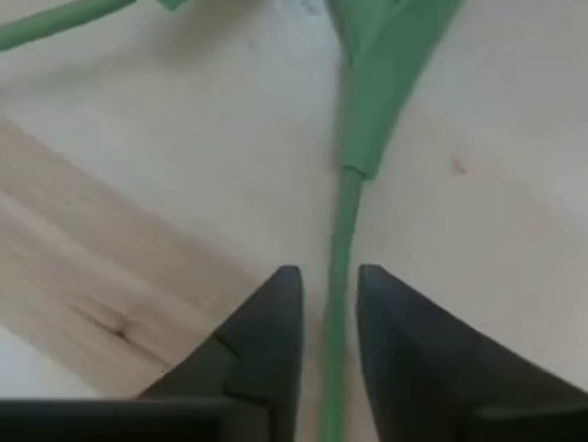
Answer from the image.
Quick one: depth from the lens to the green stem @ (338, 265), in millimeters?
Around 120 millimeters.
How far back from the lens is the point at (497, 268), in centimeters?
Around 12.3 centimeters.
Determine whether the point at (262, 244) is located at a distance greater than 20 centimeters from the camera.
No.
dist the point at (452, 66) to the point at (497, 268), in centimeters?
Around 4.5 centimeters.
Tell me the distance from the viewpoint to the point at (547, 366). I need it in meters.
Around 0.124 meters.
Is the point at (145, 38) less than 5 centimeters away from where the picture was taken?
No.
